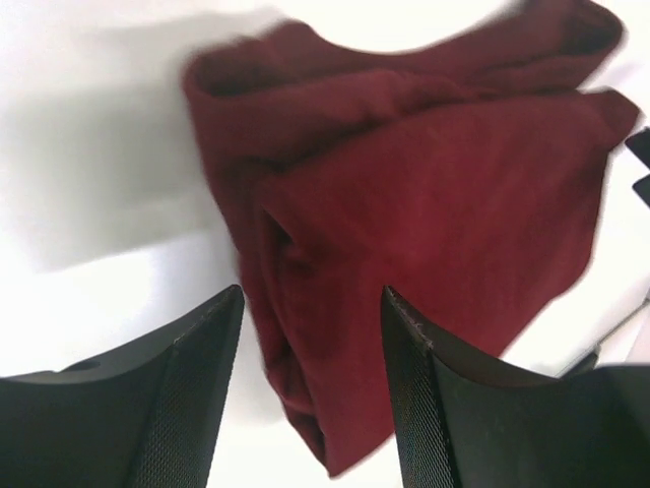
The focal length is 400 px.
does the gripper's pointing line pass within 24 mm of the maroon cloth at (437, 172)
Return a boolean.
false

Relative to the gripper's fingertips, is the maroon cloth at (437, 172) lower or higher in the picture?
higher

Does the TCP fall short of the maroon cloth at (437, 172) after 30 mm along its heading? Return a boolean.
true

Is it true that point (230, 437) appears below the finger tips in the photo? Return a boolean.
true

